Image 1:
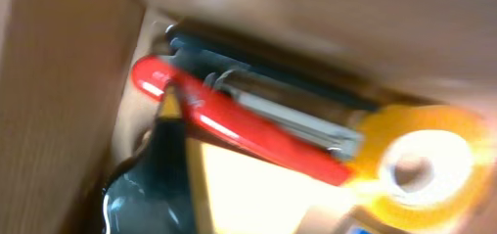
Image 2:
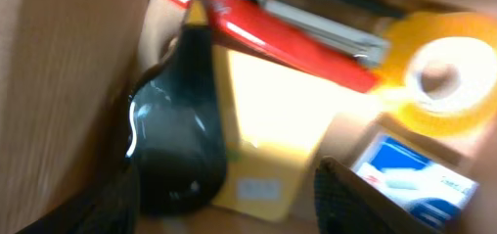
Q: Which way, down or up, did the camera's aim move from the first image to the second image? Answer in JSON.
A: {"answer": "down"}
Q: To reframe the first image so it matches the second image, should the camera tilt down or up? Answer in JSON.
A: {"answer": "down"}
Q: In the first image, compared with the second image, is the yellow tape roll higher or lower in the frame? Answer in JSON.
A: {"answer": "lower"}
